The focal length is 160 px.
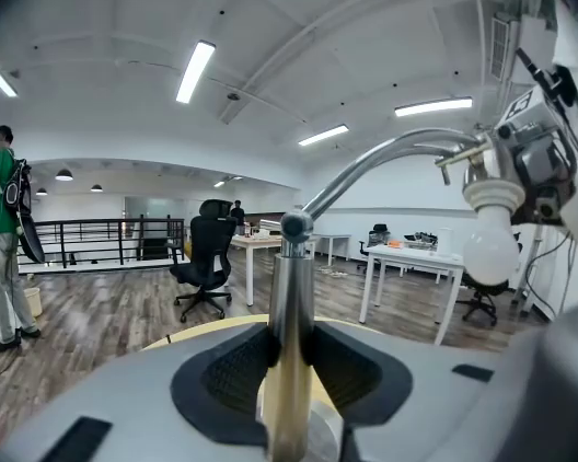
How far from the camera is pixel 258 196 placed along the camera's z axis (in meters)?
5.835

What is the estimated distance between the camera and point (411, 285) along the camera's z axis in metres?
2.421

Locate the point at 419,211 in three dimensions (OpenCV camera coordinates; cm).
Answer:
(289.4, -45.6, 311.9)

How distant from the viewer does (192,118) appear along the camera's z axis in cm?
291.6

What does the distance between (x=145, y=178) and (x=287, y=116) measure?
522.9cm

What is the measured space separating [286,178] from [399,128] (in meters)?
3.195

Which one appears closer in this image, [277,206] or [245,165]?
[245,165]

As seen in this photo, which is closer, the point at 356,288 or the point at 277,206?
the point at 356,288

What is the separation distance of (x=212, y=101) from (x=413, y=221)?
497.6cm

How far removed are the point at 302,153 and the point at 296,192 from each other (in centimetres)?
127.1

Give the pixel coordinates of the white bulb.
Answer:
[493, 249]

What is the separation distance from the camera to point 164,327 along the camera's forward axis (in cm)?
114.1

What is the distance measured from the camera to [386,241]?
11.722 feet

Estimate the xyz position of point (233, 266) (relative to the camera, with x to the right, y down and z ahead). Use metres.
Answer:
(-1.156, 0.739, 3.308)

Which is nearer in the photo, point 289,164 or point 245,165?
point 245,165

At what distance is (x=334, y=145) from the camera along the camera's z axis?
4.240 metres

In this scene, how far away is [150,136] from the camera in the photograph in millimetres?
2446

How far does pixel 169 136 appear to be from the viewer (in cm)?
268.6
